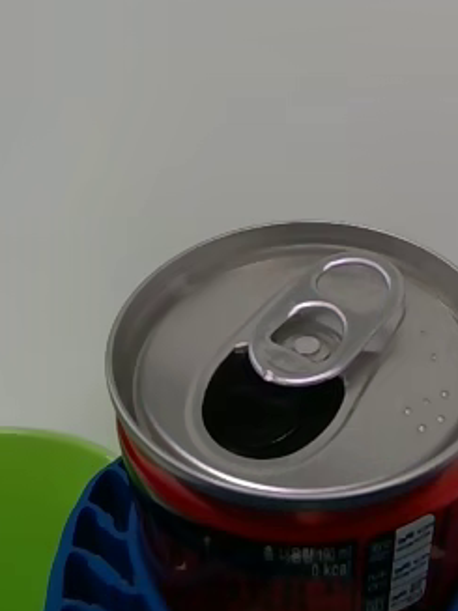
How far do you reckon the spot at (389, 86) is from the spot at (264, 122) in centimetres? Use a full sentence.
The distance of the spot at (389, 86) from the spot at (264, 122) is about 6.4 centimeters.
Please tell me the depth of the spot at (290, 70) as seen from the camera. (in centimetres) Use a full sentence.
From the look of it, the spot at (290, 70) is 31.1 centimeters from the camera.
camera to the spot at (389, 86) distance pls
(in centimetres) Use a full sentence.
From the lens, the spot at (389, 86) is about 28.5 centimeters away.
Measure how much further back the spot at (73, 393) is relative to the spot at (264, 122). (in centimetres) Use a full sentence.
Along the optical axis, the spot at (73, 393) is offset behind the spot at (264, 122) by 14.3 centimeters.
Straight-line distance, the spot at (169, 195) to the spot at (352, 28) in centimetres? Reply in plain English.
Straight-line distance, the spot at (169, 195) to the spot at (352, 28): 13.2 centimeters.
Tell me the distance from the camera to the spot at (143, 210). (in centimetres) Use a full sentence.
The distance from the camera to the spot at (143, 210) is 39.3 centimeters.
